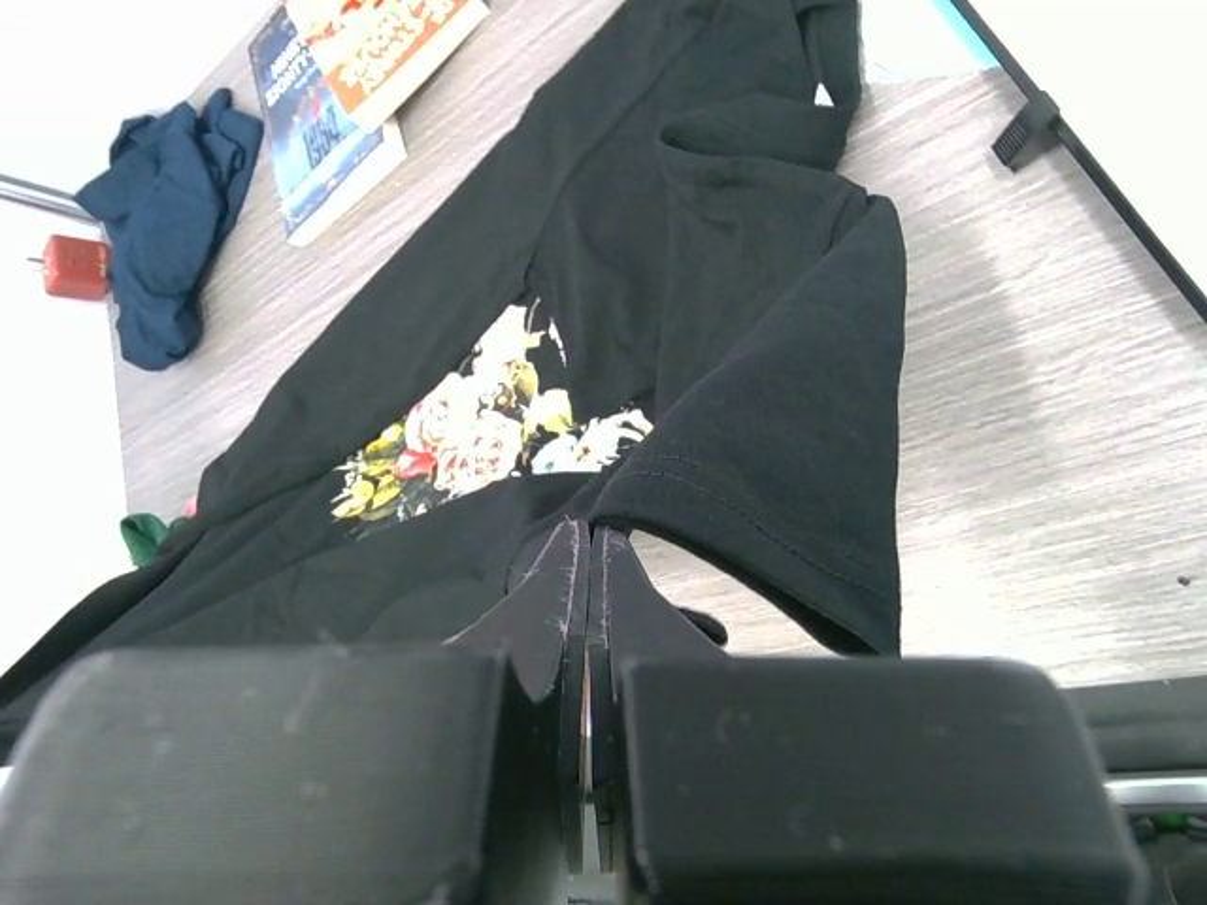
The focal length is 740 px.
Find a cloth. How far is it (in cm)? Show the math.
Position in the image: (170, 193)
Opposite edges: (117, 332), (190, 106)
Size in pixels = sqrt((190 - 117)^2 + (332 - 106)^2) = 237 px
True size: about 23.5 cm
Distance from the camera = focal length * true size / size in pixels = 740 * 23.5 / 237 = 73.4 cm
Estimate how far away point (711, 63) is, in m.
0.418
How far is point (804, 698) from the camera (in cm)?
3.4
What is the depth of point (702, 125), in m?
0.399
